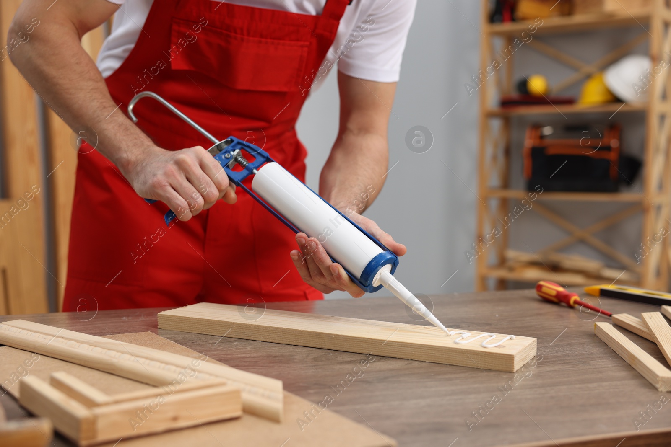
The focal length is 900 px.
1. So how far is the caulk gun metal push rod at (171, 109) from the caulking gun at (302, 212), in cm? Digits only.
27.6
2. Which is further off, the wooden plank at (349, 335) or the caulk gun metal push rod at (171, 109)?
caulk gun metal push rod
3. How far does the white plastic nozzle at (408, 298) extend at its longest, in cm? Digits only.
10.9
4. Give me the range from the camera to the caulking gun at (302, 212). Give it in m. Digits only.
1.084
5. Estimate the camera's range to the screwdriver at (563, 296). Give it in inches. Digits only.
48.6
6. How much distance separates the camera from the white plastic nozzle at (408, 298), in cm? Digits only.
104.4
